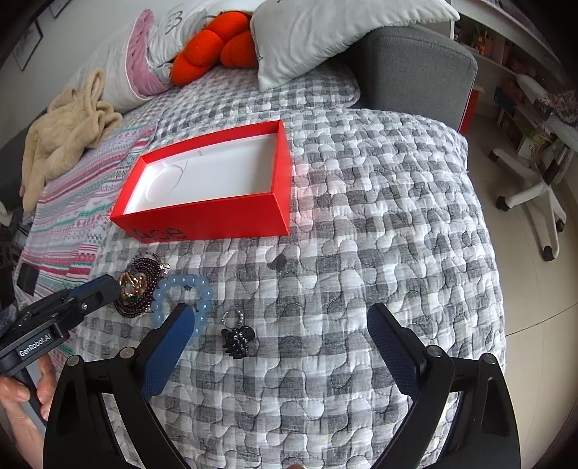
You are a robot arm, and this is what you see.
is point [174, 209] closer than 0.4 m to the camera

Yes.

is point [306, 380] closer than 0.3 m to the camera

Yes.

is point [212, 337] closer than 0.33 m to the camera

Yes.

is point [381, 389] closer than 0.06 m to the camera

No.

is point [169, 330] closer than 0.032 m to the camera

No.

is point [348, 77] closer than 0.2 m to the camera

No.

